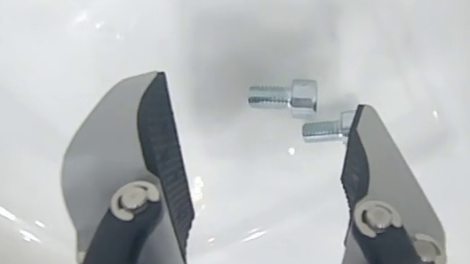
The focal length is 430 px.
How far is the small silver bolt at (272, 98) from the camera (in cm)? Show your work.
Physical size ≈ 2.2 cm
Opposite edges: (248, 98), (316, 98)
Apparent size = 316 - 248 = 68 px
Depth = focal length × physical size / apparent size = 430 × 2.2 / 68 = 13.9 cm
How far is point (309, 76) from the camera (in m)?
0.14
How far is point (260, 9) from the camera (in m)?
0.12
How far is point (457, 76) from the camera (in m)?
0.14
